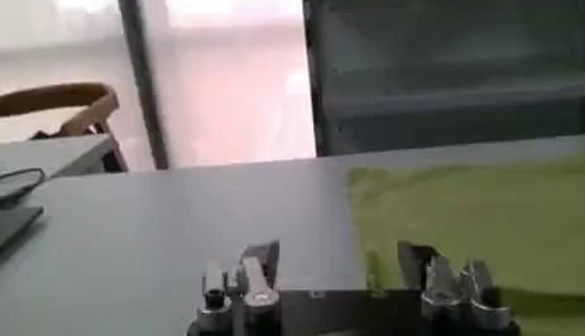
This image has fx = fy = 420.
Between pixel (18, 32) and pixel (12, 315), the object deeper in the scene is pixel (18, 32).
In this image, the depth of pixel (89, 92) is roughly 1.64m.
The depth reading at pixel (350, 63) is 1.39m.
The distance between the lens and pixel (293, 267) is 0.32m.
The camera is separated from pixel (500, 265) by 0.29m.
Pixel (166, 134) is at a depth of 1.79m.
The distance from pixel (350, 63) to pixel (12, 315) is 1.23m.
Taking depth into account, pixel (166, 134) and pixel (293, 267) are 1.58m apart.
